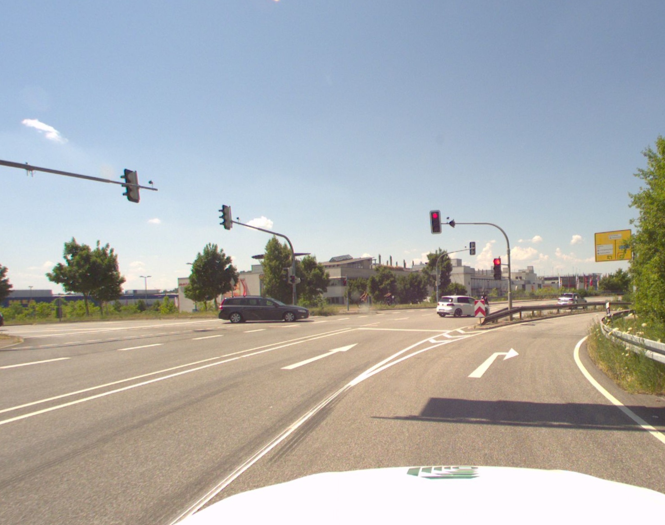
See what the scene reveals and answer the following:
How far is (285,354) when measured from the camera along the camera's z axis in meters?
11.6

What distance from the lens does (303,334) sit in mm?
17261

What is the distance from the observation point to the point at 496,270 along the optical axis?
2177 centimetres

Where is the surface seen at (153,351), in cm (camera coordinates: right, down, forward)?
(-453, 239, 1288)

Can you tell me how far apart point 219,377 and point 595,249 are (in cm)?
5054

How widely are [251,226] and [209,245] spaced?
28.2 meters

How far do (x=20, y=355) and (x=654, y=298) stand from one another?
1634 cm

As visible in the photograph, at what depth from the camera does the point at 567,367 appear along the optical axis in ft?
27.4

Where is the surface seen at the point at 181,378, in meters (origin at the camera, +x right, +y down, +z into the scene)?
(-2.64, 2.11, 8.70)

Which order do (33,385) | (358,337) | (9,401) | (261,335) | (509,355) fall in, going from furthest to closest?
1. (261,335)
2. (358,337)
3. (509,355)
4. (33,385)
5. (9,401)

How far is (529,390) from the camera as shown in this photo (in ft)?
21.3

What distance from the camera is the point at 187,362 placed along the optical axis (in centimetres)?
1052

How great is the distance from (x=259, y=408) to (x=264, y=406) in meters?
0.11

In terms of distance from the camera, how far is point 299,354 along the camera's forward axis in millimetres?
11341

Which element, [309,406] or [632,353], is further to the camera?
[632,353]

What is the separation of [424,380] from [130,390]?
4.70 m

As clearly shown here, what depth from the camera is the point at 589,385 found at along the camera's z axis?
6.63m

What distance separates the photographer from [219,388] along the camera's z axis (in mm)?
7617

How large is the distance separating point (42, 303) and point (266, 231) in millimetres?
59256

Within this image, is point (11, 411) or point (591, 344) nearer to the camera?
point (11, 411)

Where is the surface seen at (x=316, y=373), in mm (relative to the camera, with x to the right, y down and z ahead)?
(-242, 2126, 8567)

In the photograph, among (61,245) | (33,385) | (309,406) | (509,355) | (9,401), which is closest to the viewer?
(309,406)

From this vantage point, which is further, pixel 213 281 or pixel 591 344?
pixel 213 281
